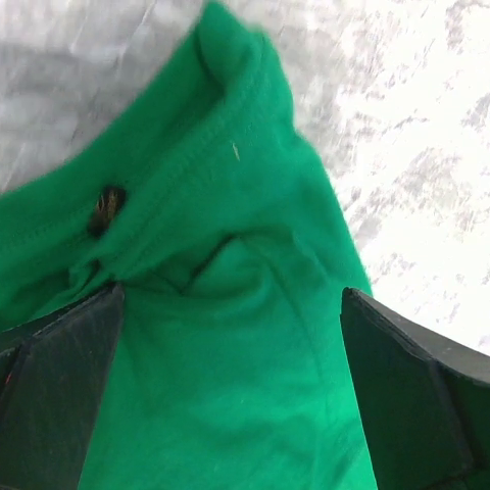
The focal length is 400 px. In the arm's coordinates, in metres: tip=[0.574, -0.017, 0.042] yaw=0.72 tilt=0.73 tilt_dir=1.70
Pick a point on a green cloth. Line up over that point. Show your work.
Green cloth: pixel (229, 247)
Where the gripper would land: (214, 280)
Gap right in the picture: about 0.006 m
Gap up in the picture: about 0.013 m
Picture right, in the arm's axes = (cos(yaw), sin(yaw)) = (cos(0.72), sin(0.72)) = (0.752, 0.659)
Picture up, in the arm's axes = (-sin(yaw), cos(yaw)) = (-0.659, 0.752)
Move = gap right * picture right + gap up * picture up = 0.006 * (0.752, 0.659) + 0.013 * (-0.659, 0.752) = (-0.004, 0.014) m
Goal = tip + move = (0.574, -0.017) + (-0.004, 0.014) = (0.570, -0.003) m
Distance to move = sqrt((-0.004)^2 + 0.014^2) = 0.015 m
Lined up before the move (within 0.02 m)? 0.015 < 0.02, so yes
